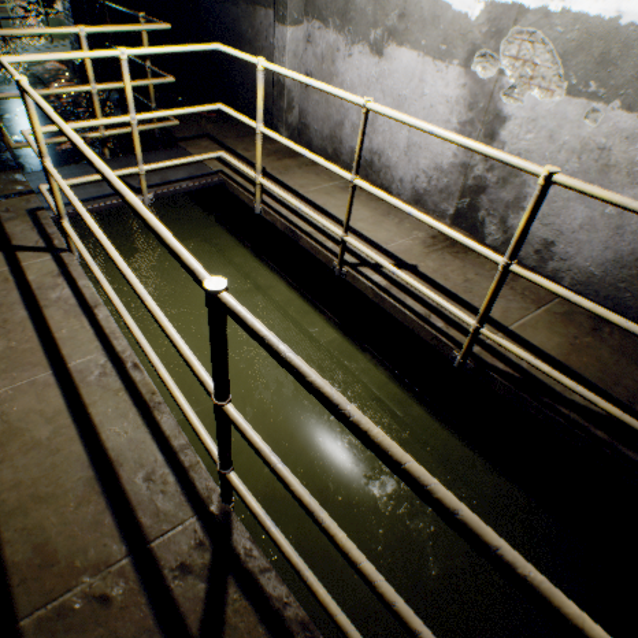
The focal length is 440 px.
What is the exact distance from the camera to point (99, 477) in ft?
6.61

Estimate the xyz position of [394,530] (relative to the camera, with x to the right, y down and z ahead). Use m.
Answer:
(0.51, 1.45, 3.03)

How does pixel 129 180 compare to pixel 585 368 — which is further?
pixel 129 180

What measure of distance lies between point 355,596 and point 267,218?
3.23 metres

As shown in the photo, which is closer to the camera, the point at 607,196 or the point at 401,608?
the point at 401,608

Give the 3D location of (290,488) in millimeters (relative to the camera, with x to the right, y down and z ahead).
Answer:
(-91, 521, 1337)

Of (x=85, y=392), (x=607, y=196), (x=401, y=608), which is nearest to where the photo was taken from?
(x=401, y=608)

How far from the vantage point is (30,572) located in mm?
1672

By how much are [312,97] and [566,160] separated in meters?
3.01

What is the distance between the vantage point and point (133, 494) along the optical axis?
1974 millimetres

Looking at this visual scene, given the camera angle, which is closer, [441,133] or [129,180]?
[441,133]

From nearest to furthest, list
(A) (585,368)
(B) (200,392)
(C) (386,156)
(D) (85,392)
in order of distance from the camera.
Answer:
(D) (85,392) < (A) (585,368) < (B) (200,392) < (C) (386,156)

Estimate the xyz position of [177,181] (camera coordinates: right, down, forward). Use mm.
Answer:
(-1526, -1468, 4584)

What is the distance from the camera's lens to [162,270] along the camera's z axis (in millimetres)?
4980

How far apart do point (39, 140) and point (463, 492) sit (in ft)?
12.7

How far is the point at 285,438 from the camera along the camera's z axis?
11.4 ft

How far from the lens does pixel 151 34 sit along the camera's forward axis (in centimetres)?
797

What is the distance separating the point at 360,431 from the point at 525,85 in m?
3.52

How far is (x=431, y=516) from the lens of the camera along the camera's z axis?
10.3 ft

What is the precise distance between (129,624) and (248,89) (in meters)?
6.40

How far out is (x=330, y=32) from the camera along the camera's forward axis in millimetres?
4699

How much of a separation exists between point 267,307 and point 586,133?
3.04 metres

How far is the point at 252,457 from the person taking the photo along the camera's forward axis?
3299 mm
